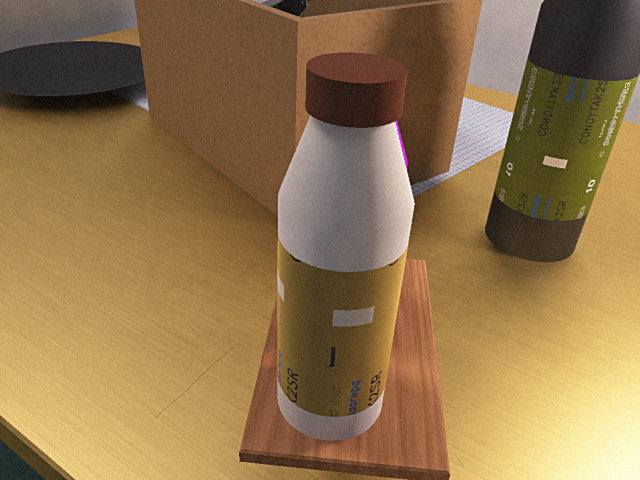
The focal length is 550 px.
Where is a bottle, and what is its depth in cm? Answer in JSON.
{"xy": [342, 246], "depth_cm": 17.3}
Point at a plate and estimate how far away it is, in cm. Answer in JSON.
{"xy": [70, 69], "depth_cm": 78.8}
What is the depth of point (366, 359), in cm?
20.4
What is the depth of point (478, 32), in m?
1.035
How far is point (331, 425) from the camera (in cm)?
22.1
